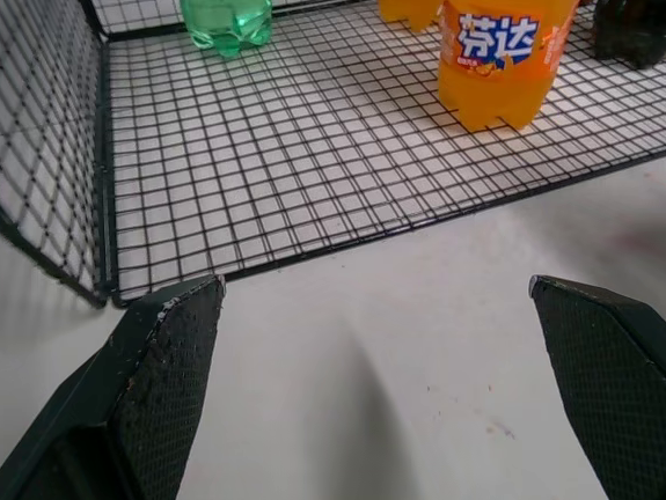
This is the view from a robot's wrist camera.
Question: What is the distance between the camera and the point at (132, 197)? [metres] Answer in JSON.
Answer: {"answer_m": 0.229}

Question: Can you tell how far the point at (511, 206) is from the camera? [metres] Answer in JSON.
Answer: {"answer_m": 0.213}

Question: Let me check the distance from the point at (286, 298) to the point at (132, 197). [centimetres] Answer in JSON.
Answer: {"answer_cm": 10.5}

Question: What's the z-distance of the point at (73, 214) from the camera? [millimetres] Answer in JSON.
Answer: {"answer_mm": 198}

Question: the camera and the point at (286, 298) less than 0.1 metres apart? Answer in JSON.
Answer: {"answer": false}

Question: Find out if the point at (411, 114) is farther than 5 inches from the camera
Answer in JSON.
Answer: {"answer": true}

